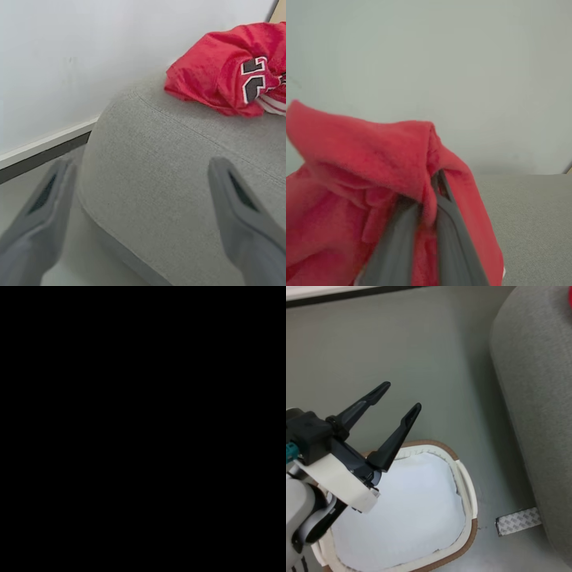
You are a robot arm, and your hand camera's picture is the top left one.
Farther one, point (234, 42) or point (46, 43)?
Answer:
point (46, 43)
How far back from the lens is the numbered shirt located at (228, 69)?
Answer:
0.415 m
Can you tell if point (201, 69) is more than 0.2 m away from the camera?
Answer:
yes
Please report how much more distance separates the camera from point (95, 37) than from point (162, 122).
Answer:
0.251 m
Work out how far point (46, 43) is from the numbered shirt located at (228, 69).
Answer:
0.339 m
